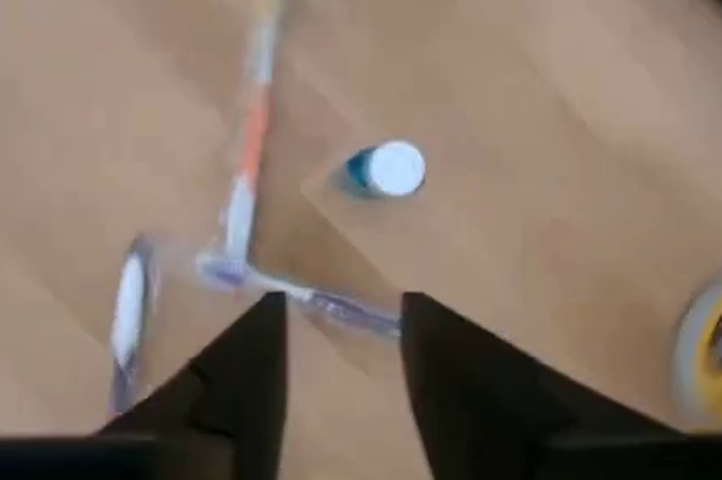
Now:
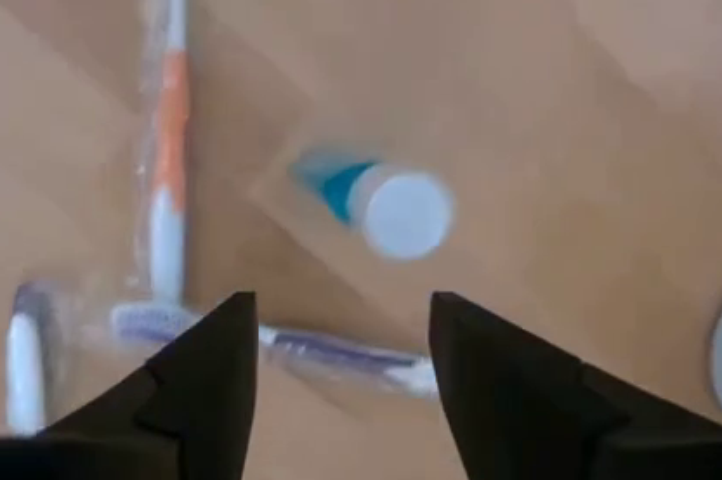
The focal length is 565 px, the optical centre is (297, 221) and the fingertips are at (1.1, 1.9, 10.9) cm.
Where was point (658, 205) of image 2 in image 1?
[618, 229]
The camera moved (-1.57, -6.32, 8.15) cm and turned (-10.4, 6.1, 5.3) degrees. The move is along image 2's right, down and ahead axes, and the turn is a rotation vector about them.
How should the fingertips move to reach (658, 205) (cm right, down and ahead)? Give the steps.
In image 1: (618, 229)
Lens distortion: small
With the camera's turn undone = (618, 229) rotated by (10.4, -6.1, -5.3) degrees = (542, 102)
Parallax in x = 542 − 658 = -116 px
Pixels from centre = 542 − 297 = 245 px
Depth = (focal length × move right − pixels from centre × move ahead) / parallax = (565 × (-1.57) − 245 × 8.15) / (-116) = (-887.05 − 1996.75) / (-116) = -2883.8 / (-116) = 24.9 cm
Right of the camera ≈ 16.1 cm
Down from the camera ≈ -0.7 cm
Offset = (right, down, depth) − fingertips = (16.1, -0.7, 24.9) − (1.1, 1.9, 10.9) = (15.0, -2.6, 14.0) cm
If I closed now, would that point be between the fingertips? no
